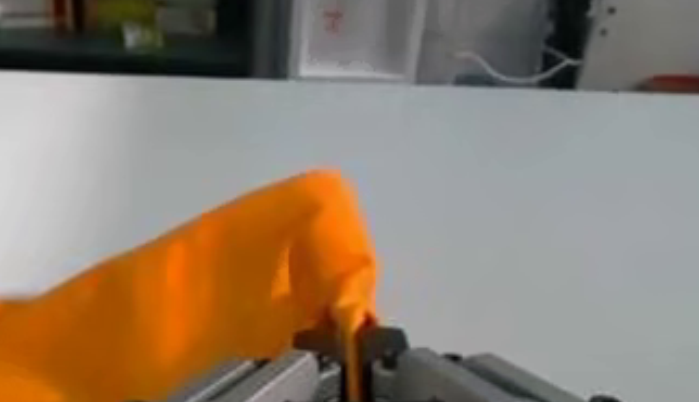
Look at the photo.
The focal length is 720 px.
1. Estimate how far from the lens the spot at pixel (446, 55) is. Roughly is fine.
About 1.92 meters.
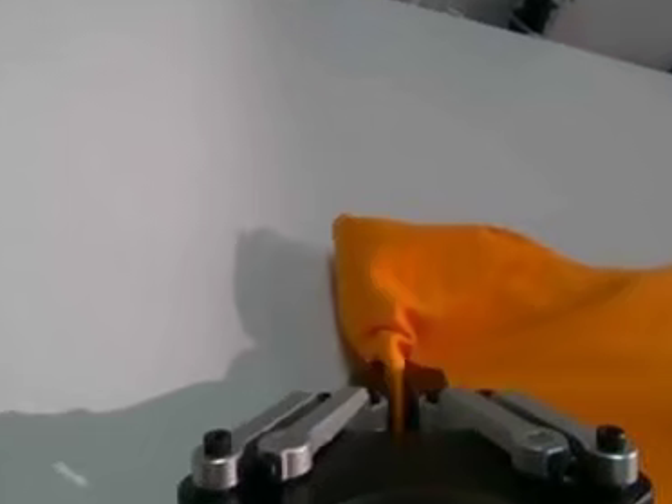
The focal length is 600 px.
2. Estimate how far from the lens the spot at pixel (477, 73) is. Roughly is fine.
About 0.50 meters.
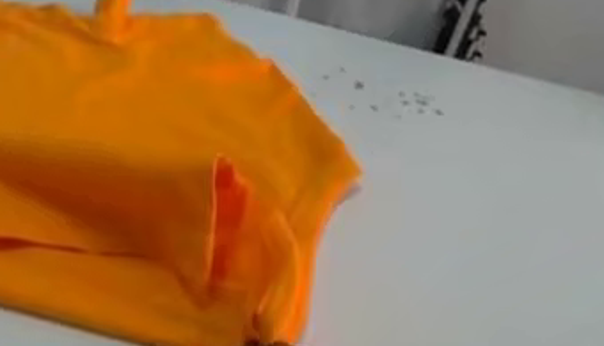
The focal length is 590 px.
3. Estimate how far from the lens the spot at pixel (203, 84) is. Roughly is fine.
About 0.43 meters.
